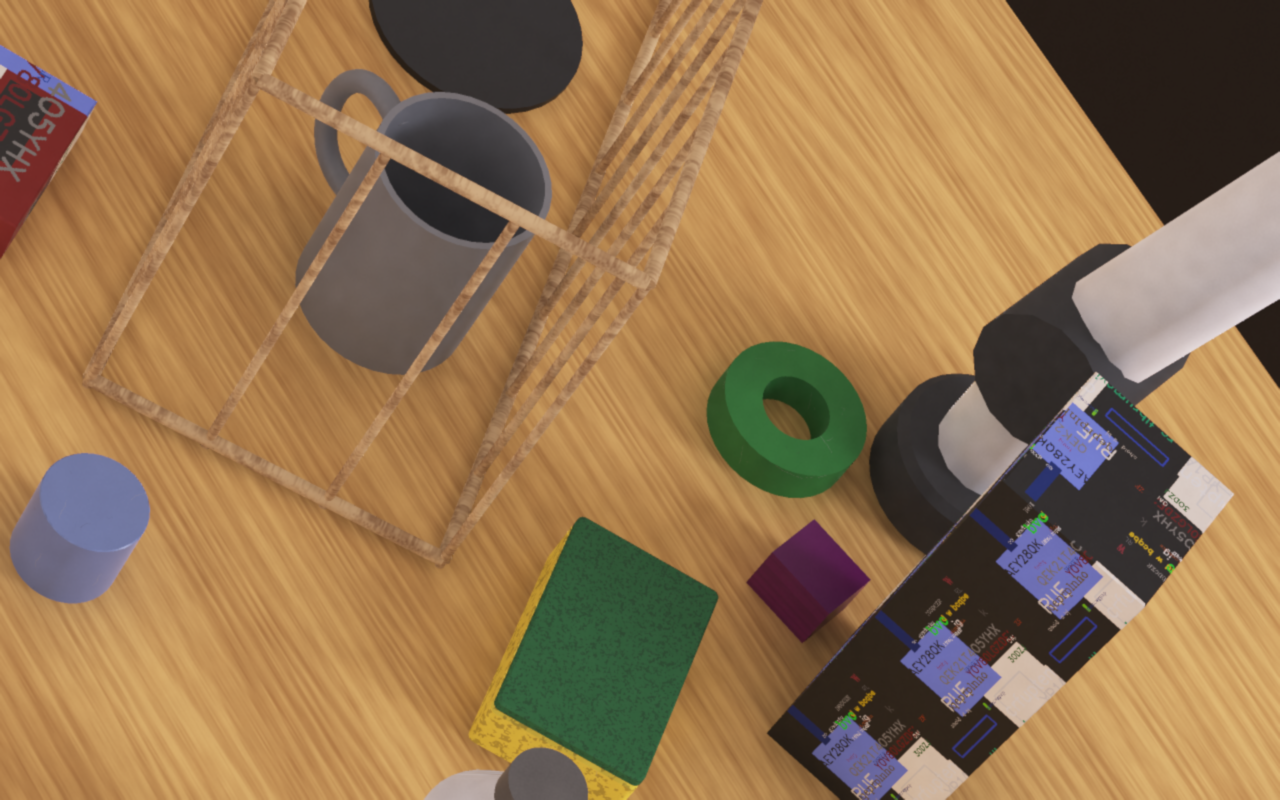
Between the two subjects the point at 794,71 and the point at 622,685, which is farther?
the point at 794,71

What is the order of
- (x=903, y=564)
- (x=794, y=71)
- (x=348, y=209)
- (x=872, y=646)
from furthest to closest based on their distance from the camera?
(x=794, y=71), (x=903, y=564), (x=872, y=646), (x=348, y=209)

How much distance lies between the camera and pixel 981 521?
4.835 ft

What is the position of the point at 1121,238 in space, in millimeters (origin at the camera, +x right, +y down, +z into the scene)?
(227, -76, 1851)

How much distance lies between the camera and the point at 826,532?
5.405ft

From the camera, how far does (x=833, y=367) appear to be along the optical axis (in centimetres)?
170.8

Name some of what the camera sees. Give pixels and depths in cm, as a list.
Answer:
- block (808, 580): 163.0 cm
- cylinder (79, 528): 147.8 cm

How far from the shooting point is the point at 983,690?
5.002ft

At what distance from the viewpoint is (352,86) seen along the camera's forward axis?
1609mm

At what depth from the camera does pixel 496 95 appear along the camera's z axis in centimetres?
173.2

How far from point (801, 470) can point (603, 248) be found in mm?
136

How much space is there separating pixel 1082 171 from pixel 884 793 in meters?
0.399

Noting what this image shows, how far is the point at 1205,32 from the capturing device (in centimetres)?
223.1

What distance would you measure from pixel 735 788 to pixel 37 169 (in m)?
0.376

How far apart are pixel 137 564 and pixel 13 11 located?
0.872 ft

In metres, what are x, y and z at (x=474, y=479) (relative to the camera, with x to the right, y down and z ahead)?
(-0.068, 0.033, 1.610)

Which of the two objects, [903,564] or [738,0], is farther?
[903,564]

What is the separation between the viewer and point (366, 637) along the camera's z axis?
61.26 inches
